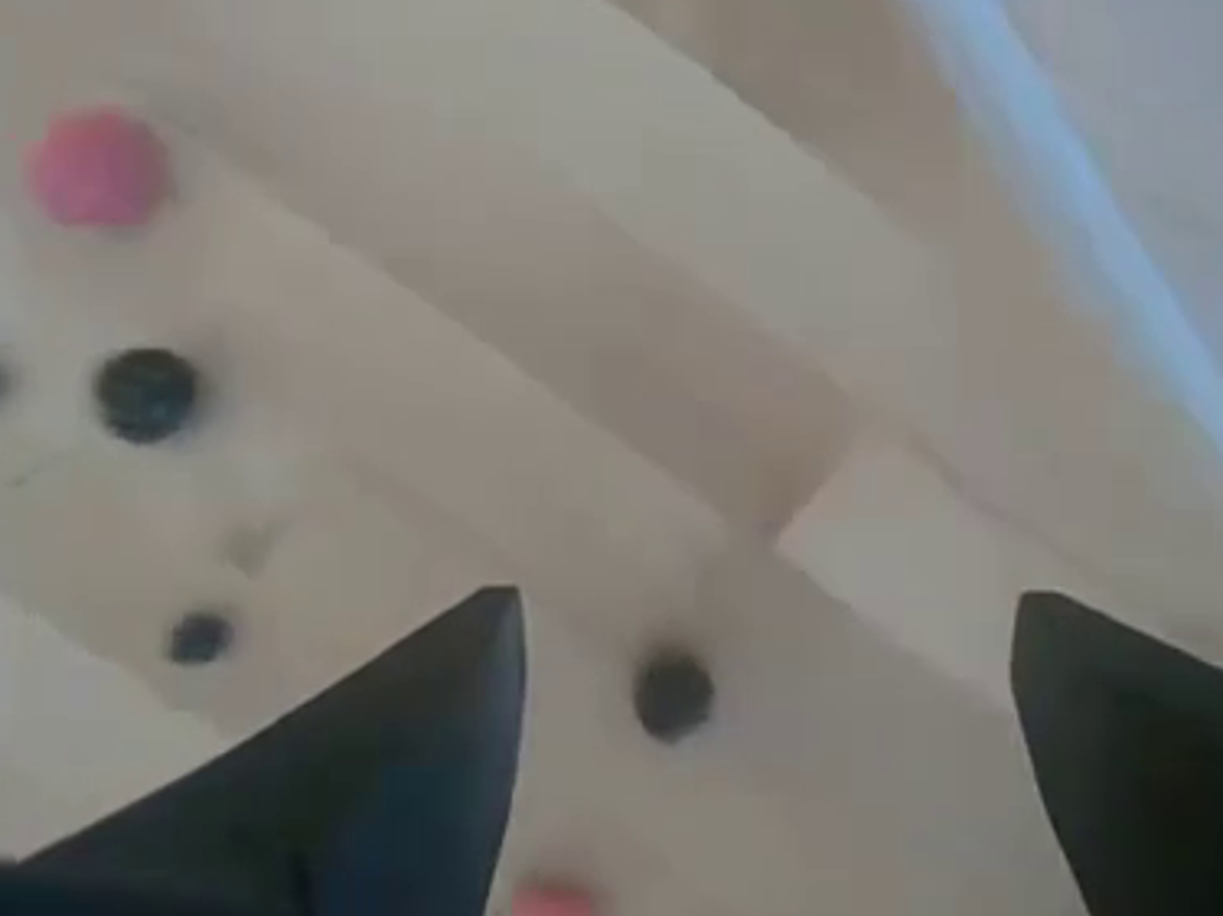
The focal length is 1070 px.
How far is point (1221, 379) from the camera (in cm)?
28.3
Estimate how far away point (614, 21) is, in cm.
27.4
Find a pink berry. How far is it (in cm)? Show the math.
Position in the image: (96, 161)
Endpoints: (96, 109), (96, 226)
Apparent span = 226 − 109 = 117 px
Real span ≈ 3.1 cm
Depth = focal length × real span ÷ apparent span = 1070 × 3.1 ÷ 117 = 28.4 cm
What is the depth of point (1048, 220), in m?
0.28
